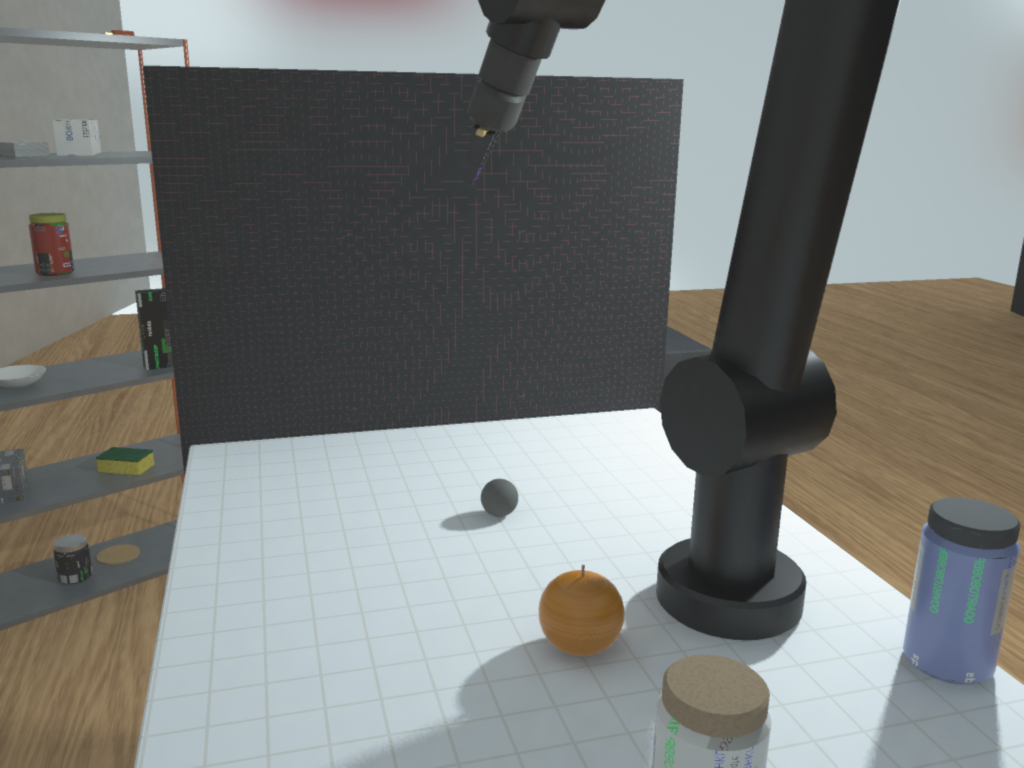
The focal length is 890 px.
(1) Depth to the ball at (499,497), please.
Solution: Close to 35.9 inches.
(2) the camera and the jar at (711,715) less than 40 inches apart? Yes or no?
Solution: yes
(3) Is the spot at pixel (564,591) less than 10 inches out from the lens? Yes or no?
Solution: no
